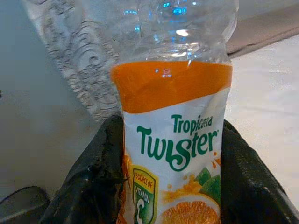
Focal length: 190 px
Q: Under 52 cm from the camera, the point at (75, 31)? Return a boolean.
A: True
Q: Under 3 cm from the camera, the white Tropicana Twister label at (180, 153)? Return a boolean.
A: False
Q: Under 4.8 cm from the camera, the point at (199, 173)? Return a boolean.
A: False
